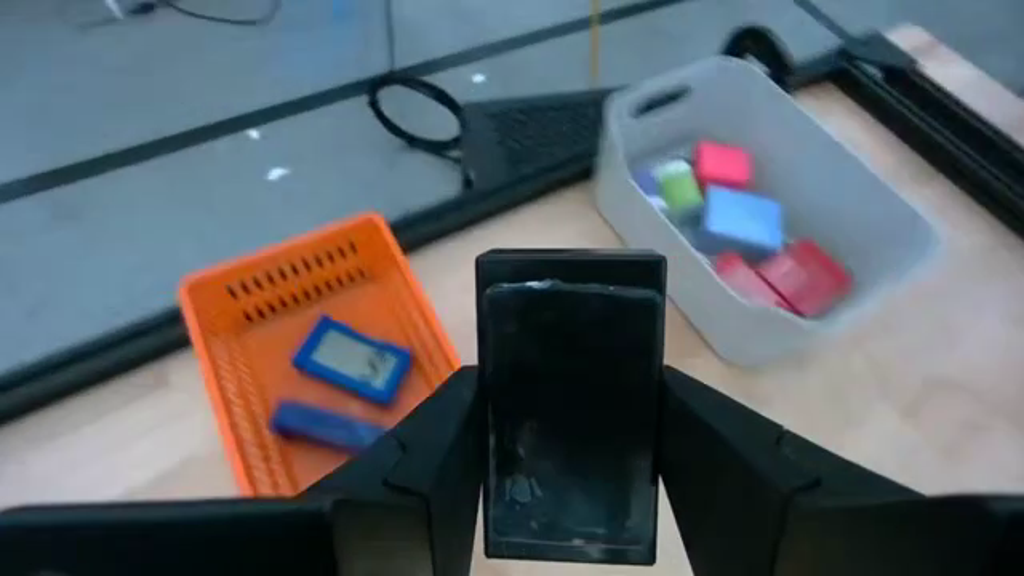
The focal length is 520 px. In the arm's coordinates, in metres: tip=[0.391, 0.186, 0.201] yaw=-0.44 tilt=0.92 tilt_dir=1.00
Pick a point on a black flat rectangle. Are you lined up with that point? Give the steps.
Black flat rectangle: at (575, 402)
Where the gripper would land if it went straight down: (564, 384)
Gap right in the image ≈ -0.002 m
Gap up in the image ≈ -0.009 m
Image right, in the arm's axes = (cos(yaw), sin(yaw)) = (cos(-0.44), sin(-0.44)) = (0.905, -0.426)
Image up, in the arm's axes = (-sin(yaw), cos(yaw)) = (0.426, 0.905)
Move = gap right × image right + gap up × image up = -0.002 × (0.905, -0.426) + (-0.009) × (0.426, 0.905) = (-0.006, -0.007) m
New position = tip + move = (0.391, 0.186) + (-0.006, -0.007) = (0.385, 0.179) m
Distance to move = √((-0.006)² + (-0.007)²) = 0.009 m
Lined up (within 0.02 m)? 0.009 < 0.02, so yes
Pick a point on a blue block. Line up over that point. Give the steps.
Blue block: at (324, 423)
Where the gripper would land if it went straight down: (564, 384)
Gap right in the image ≈ -0.084 m
Gap up in the image ≈ 0.045 m (as if seen from straight overhead; perspective puts the point's pixel below the landing spot)
Image right, in the arm's axes = (cos(yaw), sin(yaw)) = (cos(-0.44), sin(-0.44)) = (0.905, -0.426)
Image up, in the arm's axes = (-sin(yaw), cos(yaw)) = (0.426, 0.905)
Move = gap right × image right + gap up × image up = -0.084 × (0.905, -0.426) + 0.045 × (0.426, 0.905) = (-0.057, 0.077) m
New position = tip + move = (0.391, 0.186) + (-0.057, 0.077) = (0.334, 0.263) m
Distance to move = √((-0.057)² + 0.077²) = 0.096 m
Already lined up (within 0.02 m)? 0.096 ≥ 0.02, so no
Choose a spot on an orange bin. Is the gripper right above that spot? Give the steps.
Orange bin: at (266, 349)
Where the gripper would land if it went straight down: (564, 384)
Gap right in the image ≈ -0.131 m
Gap up in the image ≈ 0.096 m
Image right, in the arm's axes = (cos(yaw), sin(yaw)) = (cos(-0.44), sin(-0.44)) = (0.905, -0.426)
Image up, in the arm's axes = (-sin(yaw), cos(yaw)) = (0.426, 0.905)
Move = gap right × image right + gap up × image up = -0.131 × (0.905, -0.426) + 0.096 × (0.426, 0.905) = (-0.078, 0.143) m
New position = tip + move = (0.391, 0.186) + (-0.078, 0.143) = (0.313, 0.329) m
Distance to move = √((-0.078)² + 0.143²) = 0.163 m
Lined up (within 0.02 m)? 0.163 ≥ 0.02, so no
